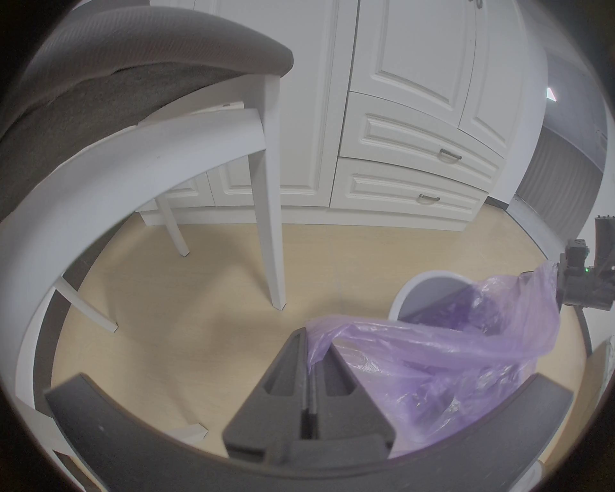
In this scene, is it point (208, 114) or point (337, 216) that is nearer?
point (208, 114)

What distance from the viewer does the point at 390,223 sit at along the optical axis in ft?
2.12

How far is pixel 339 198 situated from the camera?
21.69 inches

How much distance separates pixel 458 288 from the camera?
0.19 metres

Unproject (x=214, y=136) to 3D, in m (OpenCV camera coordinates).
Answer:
(-0.061, -0.073, 0.088)

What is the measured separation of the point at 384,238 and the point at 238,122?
618 millimetres

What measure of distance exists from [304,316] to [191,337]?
0.28m

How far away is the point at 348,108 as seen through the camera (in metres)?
0.35

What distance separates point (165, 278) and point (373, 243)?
2.318 feet

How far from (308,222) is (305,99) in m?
0.41

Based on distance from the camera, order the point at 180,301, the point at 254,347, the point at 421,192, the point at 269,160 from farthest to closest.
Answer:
the point at 421,192 > the point at 180,301 > the point at 254,347 > the point at 269,160

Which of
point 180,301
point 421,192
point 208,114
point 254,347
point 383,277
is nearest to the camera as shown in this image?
point 208,114

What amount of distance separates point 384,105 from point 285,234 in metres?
0.51

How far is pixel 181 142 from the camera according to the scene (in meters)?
0.07

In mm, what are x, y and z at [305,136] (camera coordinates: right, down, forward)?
(-7, -300, 400)

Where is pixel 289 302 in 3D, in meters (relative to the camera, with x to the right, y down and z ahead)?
(-0.046, 0.140, 0.400)

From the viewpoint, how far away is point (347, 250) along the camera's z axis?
54.8 cm

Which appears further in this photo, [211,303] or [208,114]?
[211,303]

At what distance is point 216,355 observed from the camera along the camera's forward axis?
0.946 feet

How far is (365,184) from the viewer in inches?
20.29

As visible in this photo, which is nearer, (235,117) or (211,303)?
(235,117)

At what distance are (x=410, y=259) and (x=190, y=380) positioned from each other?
2.345ft

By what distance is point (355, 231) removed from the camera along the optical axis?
623 mm
